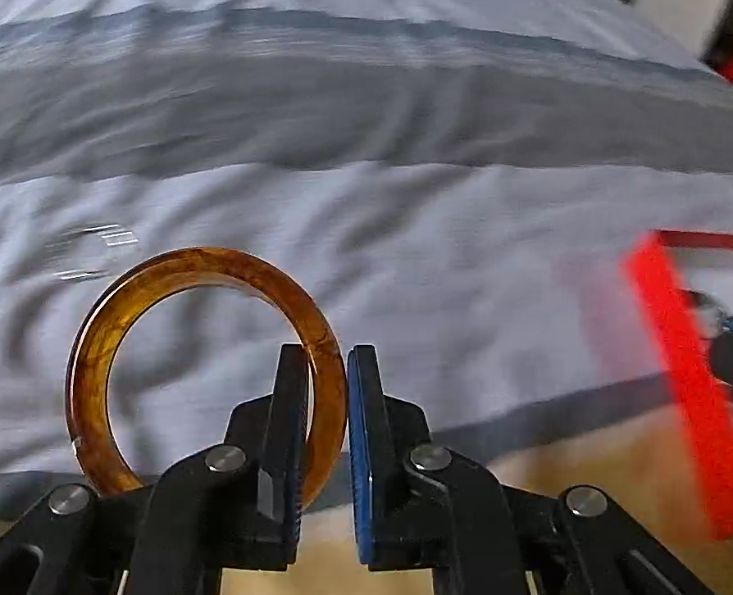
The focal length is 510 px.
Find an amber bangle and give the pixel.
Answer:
(205, 369)

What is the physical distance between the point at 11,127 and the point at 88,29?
0.163m

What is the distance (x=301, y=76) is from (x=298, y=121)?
6.6 centimetres

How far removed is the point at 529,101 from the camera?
17.07 inches

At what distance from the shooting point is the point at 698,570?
196mm

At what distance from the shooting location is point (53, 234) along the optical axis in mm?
235

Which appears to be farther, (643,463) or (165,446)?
(643,463)

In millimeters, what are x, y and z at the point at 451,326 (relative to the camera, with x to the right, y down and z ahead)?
(44, 16, 263)

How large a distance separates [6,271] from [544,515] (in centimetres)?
26.0

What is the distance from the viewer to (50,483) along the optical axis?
0.168m

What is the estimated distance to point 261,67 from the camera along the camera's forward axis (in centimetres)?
37.3

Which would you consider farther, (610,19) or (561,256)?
(610,19)

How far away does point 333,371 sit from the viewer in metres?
0.113

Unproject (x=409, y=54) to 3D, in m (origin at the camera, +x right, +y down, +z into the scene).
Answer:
(0.045, -0.232, 0.446)

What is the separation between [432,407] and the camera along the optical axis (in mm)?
231

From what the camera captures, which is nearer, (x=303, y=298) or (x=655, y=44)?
(x=303, y=298)

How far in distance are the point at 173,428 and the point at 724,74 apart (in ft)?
6.172

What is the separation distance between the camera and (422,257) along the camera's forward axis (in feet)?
0.946
